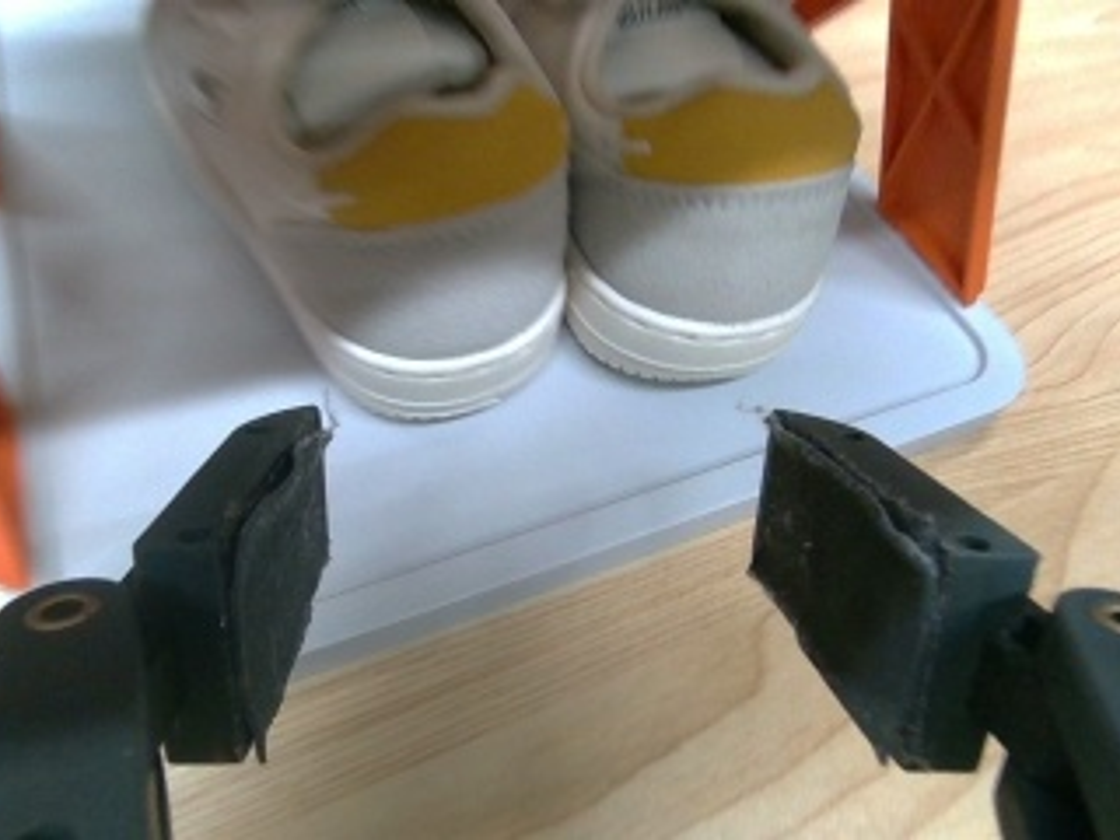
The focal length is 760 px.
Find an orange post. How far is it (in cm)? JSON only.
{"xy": [939, 131], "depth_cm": 19.4}
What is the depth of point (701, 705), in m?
0.152
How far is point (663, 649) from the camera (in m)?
0.158
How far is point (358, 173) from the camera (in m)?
0.129
